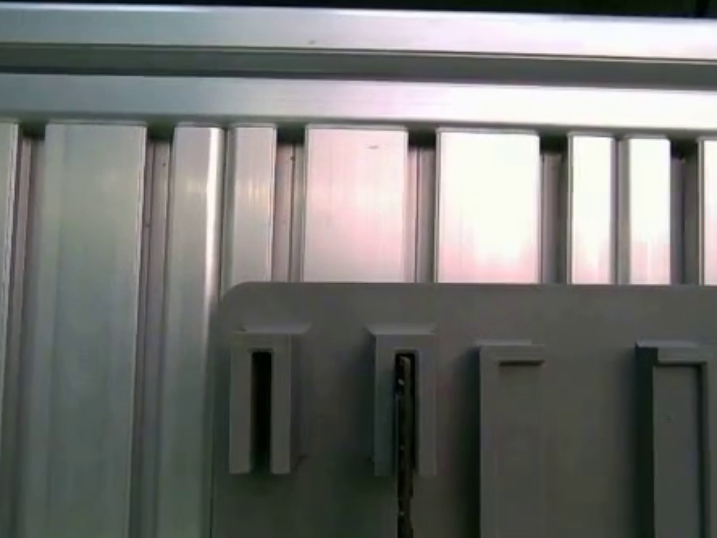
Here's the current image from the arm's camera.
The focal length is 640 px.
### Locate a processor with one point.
I can't see the processor here.

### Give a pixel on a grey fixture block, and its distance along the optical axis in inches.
(385, 417), 6.5in

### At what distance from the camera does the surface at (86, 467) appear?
7.1in

